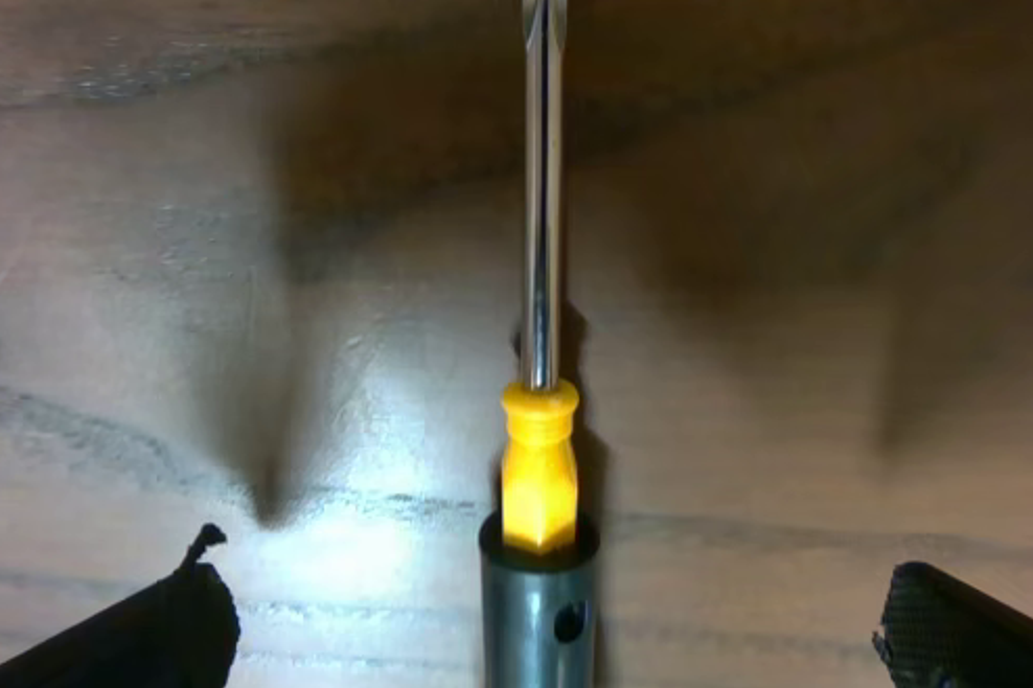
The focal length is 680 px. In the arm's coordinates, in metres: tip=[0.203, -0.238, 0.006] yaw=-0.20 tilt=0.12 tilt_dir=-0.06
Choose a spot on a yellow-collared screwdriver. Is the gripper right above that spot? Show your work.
Yellow-collared screwdriver: pixel (540, 450)
Spot straight below the gripper: (549, 610)
Error right in the image ≈ -0.001 m
Error up in the image ≈ 0.024 m
Image right, in the arm's axes = (cos(yaw), sin(yaw)) = (cos(-0.20), sin(-0.20)) = (0.980, -0.199)
Image up, in the arm's axes = (-sin(yaw), cos(yaw)) = (0.199, 0.980)
Move = error right * image right + error up * image up = -0.001 * (0.980, -0.199) + 0.024 * (0.199, 0.980) = (0.004, 0.024) m
New position = tip + move = (0.203, -0.238) + (0.004, 0.024) = (0.207, -0.214) m
Distance to move = sqrt(0.004^2 + 0.024^2) = 0.024 m
Lined up (within 0.02 m)? 0.024 >= 0.02, so no
